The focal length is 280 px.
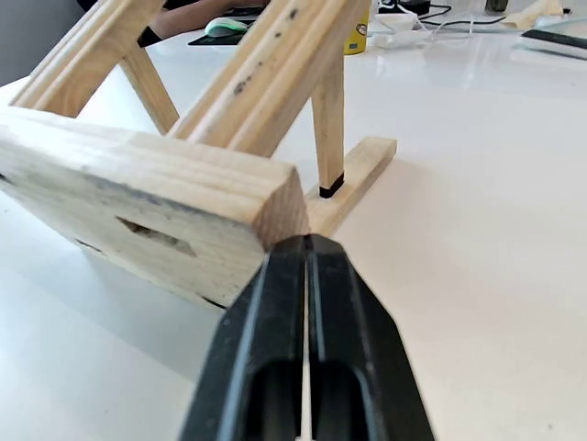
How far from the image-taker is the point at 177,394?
16.4cm

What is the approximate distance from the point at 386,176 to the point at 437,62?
360 millimetres

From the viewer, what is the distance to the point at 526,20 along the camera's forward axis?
1.927 feet

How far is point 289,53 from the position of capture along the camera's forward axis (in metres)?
0.127

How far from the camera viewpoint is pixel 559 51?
0.477 meters

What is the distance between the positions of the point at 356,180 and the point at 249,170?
18.4 centimetres

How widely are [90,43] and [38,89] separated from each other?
4.1cm

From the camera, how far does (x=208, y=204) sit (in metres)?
0.080

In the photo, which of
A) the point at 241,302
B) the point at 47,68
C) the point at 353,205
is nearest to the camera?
the point at 241,302

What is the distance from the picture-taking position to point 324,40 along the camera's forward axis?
0.419ft

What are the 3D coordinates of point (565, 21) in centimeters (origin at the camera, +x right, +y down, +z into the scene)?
(55.4, -44.0, 54.9)

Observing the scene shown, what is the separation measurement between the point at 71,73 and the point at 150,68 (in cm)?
6.6

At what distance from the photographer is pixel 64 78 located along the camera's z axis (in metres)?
0.159

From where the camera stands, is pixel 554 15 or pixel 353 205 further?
pixel 554 15

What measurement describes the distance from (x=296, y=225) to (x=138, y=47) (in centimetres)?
19.8

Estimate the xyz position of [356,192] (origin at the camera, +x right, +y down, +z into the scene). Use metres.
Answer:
(0.053, -0.038, 0.249)

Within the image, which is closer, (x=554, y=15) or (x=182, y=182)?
(x=182, y=182)

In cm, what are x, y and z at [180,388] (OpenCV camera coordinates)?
(-7.0, 9.1, 16.6)

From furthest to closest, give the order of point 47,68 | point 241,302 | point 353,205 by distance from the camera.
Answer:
point 353,205
point 47,68
point 241,302

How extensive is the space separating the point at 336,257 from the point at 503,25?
2.725 feet

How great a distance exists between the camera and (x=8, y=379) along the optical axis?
0.584ft

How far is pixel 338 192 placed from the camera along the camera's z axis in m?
0.247

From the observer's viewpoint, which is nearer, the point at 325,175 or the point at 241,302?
the point at 241,302
